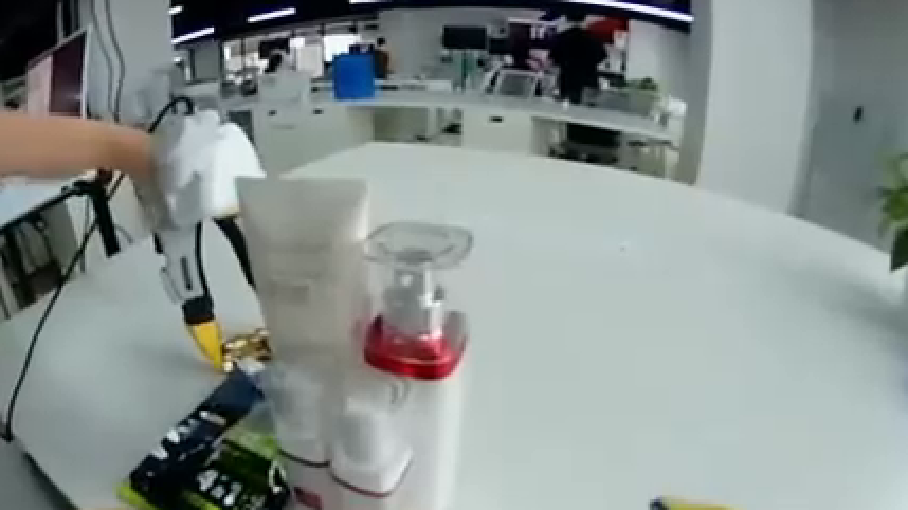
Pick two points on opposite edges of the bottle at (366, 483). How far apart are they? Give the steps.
Physical span ≈ 2.6 cm
Edge pixels: (335, 481), (399, 487)
Span in pixels = √((399 − 335)² + (487 − 481)²) = 64 px
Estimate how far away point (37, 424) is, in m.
0.286
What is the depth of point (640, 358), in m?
0.353
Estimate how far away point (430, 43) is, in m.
4.830
